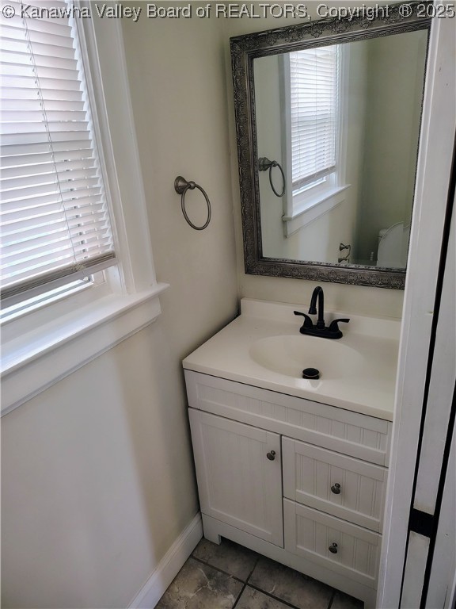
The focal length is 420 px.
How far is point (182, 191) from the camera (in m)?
1.381
